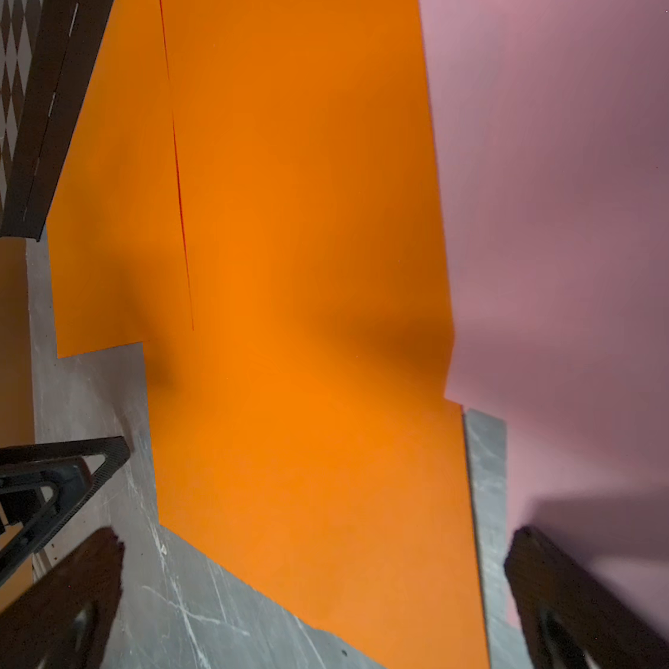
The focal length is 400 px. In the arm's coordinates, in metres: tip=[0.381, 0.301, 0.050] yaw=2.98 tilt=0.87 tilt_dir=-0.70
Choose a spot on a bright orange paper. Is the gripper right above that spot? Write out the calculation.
Bright orange paper: pixel (120, 284)
Going straight down, the gripper lands at: (408, 494)
Offset right in the image ≈ -0.233 m
Offset up in the image ≈ 0.063 m
Image right, in the arm's axes = (cos(yaw), sin(yaw)) = (cos(2.98), sin(2.98)) = (-0.987, 0.161)
Image up, in the arm's axes = (-sin(yaw), cos(yaw)) = (-0.161, -0.987)
Move = offset right * image right + offset up * image up = -0.233 * (-0.987, 0.161) + 0.063 * (-0.161, -0.987) = (0.220, -0.100) m
Target = tip + move = (0.381, 0.301) + (0.220, -0.100) = (0.601, 0.201) m
Distance to move = sqrt(0.220^2 + (-0.100)^2) = 0.242 m
Lined up (within 0.02 m)? 0.242 >= 0.02, so no
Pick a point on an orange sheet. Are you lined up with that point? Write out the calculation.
Orange sheet: pixel (306, 427)
Going straight down, the gripper lands at: (408, 494)
Offset right in the image ≈ -0.045 m
Offset up in the image ≈ 0.010 m
Image right, in the arm's axes = (cos(yaw), sin(yaw)) = (cos(2.98), sin(2.98)) = (-0.987, 0.161)
Image up, in the arm's axes = (-sin(yaw), cos(yaw)) = (-0.161, -0.987)
Move = offset right * image right + offset up * image up = -0.045 * (-0.987, 0.161) + 0.010 * (-0.161, -0.987) = (0.043, -0.017) m
Target = tip + move = (0.381, 0.301) + (0.043, -0.017) = (0.424, 0.284) m
Distance to move = sqrt(0.043^2 + (-0.017)^2) = 0.046 m
Lined up (within 0.02 m)? 0.046 >= 0.02, so no
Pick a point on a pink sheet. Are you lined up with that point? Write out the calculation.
Pink sheet: pixel (665, 122)
Going straight down, the gripper lands at: (408, 494)
Offset right in the image ≈ 0.055 m
Offset up in the image ≈ 0.089 m
Image right, in the arm's axes = (cos(yaw), sin(yaw)) = (cos(2.98), sin(2.98)) = (-0.987, 0.161)
Image up, in the arm's axes = (-sin(yaw), cos(yaw)) = (-0.161, -0.987)
Move = offset right * image right + offset up * image up = 0.055 * (-0.987, 0.161) + 0.089 * (-0.161, -0.987) = (-0.069, -0.079) m
Target = tip + move = (0.381, 0.301) + (-0.069, -0.079) = (0.312, 0.222) m
Distance to move = sqrt((-0.069)^2 + (-0.079)^2) = 0.105 m
Lined up (within 0.02 m)? 0.105 >= 0.02, so no
